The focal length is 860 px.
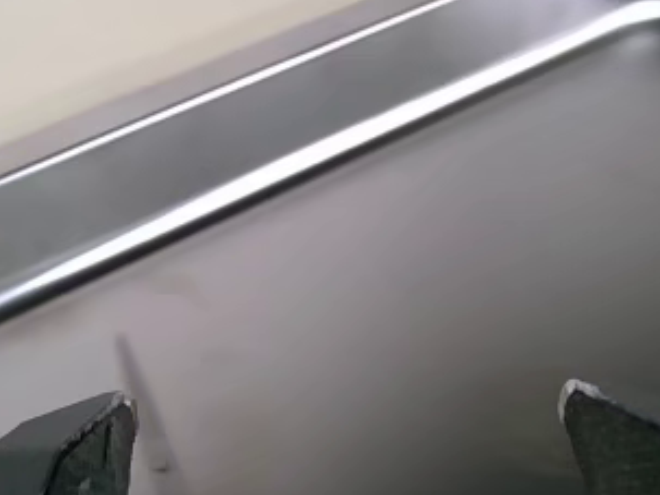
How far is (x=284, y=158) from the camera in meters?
0.210

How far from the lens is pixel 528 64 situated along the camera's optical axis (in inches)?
9.61

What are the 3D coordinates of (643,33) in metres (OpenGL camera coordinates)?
(0.091, 0.062, -0.260)

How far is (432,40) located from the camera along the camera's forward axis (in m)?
0.225

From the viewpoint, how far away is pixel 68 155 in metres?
0.182

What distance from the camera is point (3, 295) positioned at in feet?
0.602

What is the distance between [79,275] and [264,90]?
0.061m

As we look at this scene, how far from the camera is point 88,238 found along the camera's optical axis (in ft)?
0.624

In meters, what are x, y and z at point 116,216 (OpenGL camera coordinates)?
(-0.049, 0.007, -0.192)

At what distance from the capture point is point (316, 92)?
0.691ft

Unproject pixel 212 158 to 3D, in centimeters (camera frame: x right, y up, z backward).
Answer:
(-2.8, 2.1, -20.0)

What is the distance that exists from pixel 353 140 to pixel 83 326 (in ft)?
0.271

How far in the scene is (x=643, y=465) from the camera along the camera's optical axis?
0.084 meters

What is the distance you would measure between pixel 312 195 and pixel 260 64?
3.3 cm

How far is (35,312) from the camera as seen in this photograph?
0.597 ft
